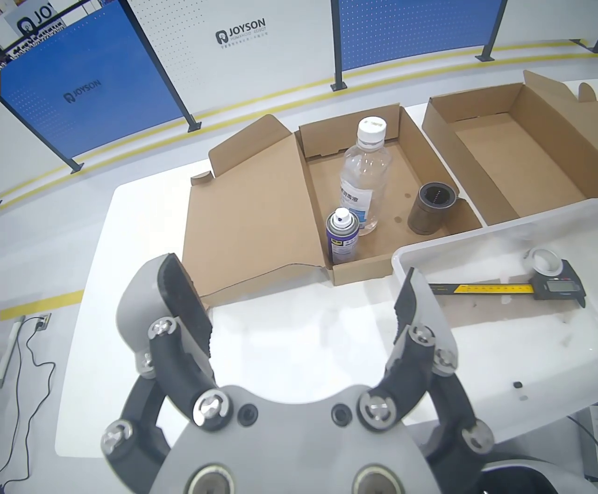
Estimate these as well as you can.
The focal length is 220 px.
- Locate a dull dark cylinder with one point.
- 430,208
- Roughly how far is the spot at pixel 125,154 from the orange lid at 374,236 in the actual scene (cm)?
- No orange lid visible.
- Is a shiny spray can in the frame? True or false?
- True.
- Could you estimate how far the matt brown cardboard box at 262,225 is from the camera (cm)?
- Approx. 38.2 cm.
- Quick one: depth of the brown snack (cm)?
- Can't see any brown snack.
